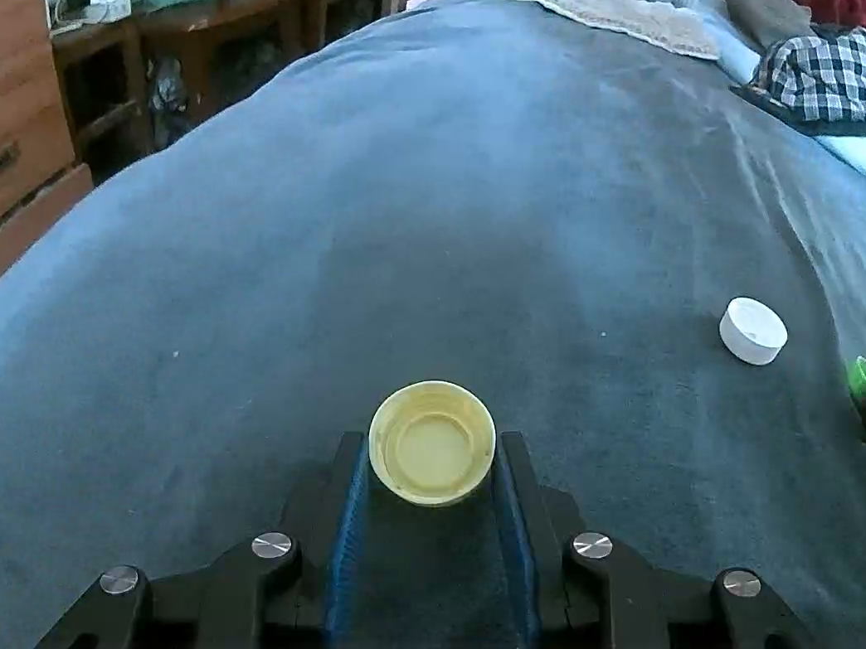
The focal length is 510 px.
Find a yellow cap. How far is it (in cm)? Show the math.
Pixel: (430, 435)
Edges: (379, 407), (483, 477)
Span in the image = √((483 - 379)² + (477 - 407)²) = 125 px
Actual span ≈ 2.9 cm
Depth = focal length × actual span / span in the image = 510 × 2.9 / 125 = 11.8 cm
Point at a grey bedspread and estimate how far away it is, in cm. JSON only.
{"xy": [518, 203], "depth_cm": 22.5}
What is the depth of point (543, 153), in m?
0.27
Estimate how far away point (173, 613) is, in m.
0.06
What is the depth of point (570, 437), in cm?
14.2
